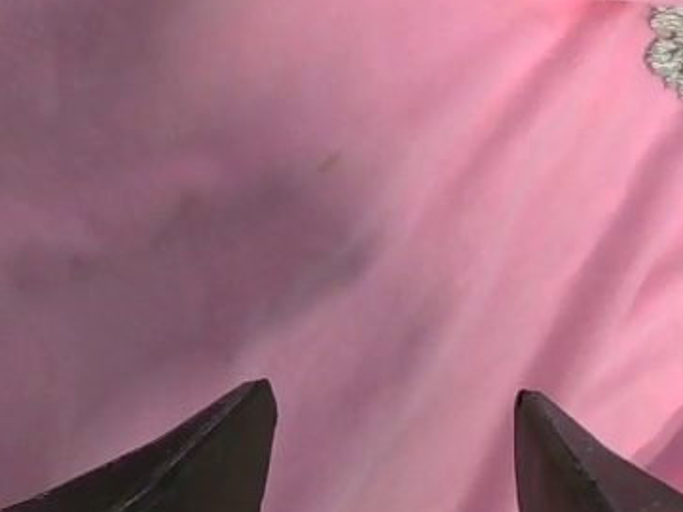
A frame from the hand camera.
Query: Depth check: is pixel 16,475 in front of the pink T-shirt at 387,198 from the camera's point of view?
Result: yep
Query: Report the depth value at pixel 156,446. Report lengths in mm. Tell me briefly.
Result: Looking through the camera, pixel 156,446 is about 108 mm away.
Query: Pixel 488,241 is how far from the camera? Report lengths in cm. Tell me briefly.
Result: Pixel 488,241 lies at roughly 20.1 cm from the camera.
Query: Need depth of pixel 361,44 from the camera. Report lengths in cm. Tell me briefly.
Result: From the viewpoint of this photo, pixel 361,44 is 16.9 cm away.
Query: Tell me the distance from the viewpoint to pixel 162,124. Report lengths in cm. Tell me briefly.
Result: The camera sees pixel 162,124 at a depth of 15.1 cm.
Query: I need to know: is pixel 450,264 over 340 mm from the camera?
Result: nope
